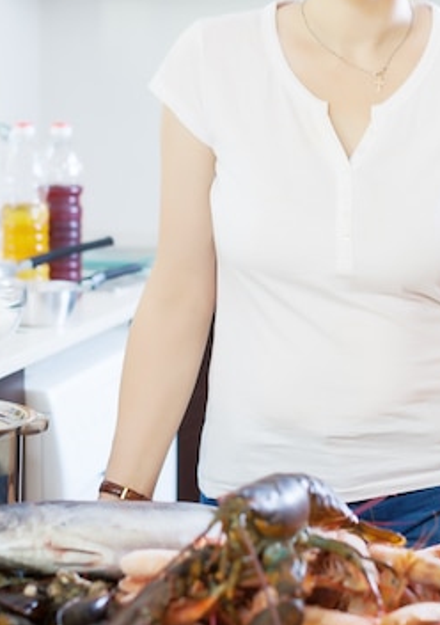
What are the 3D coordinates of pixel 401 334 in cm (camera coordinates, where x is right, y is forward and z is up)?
(21, 174, -3)

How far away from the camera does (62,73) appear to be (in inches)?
152

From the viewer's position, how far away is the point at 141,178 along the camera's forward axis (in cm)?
386

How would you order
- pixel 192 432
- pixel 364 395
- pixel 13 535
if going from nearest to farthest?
pixel 13 535
pixel 364 395
pixel 192 432

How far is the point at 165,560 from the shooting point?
1.08 meters

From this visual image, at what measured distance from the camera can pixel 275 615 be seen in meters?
0.98

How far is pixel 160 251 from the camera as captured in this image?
5.97 feet

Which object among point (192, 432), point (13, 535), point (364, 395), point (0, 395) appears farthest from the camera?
point (192, 432)

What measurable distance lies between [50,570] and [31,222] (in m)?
2.00

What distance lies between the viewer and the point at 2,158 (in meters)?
3.58

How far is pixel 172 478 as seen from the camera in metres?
3.28

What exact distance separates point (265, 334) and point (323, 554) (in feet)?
2.29

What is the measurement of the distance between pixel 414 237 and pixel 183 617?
82 centimetres

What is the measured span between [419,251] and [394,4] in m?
0.31

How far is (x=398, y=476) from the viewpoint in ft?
5.68

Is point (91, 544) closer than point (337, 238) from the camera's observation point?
Yes

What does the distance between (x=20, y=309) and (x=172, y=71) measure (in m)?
0.66

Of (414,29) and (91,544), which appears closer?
(91,544)

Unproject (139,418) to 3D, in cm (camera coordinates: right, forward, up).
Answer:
(-9, 172, -12)

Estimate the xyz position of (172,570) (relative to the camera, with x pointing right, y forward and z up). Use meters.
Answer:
(-0.03, 1.02, -0.17)

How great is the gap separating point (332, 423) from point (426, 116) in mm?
376

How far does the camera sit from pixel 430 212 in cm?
174

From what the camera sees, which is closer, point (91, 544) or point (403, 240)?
point (91, 544)
